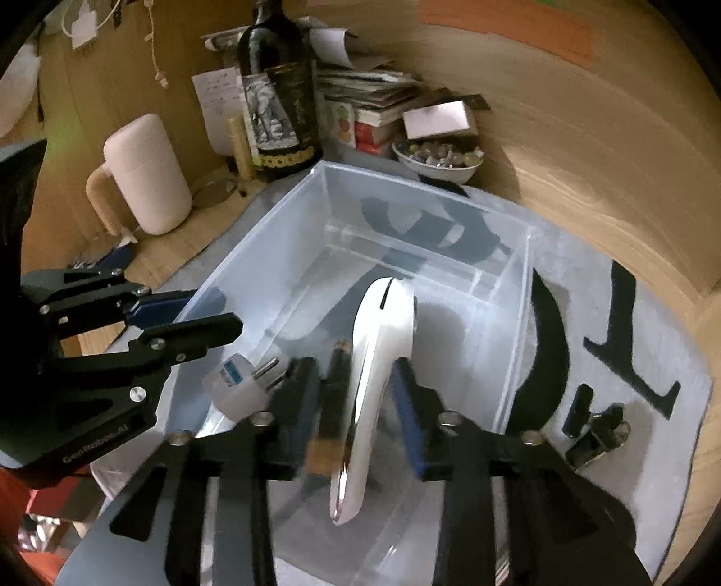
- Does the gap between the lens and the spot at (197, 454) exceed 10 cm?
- nope
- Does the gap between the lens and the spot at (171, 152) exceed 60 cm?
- nope
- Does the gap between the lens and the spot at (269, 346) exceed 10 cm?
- yep
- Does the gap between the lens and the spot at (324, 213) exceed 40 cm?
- nope
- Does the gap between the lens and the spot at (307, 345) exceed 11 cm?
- yep
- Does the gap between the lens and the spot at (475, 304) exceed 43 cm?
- nope
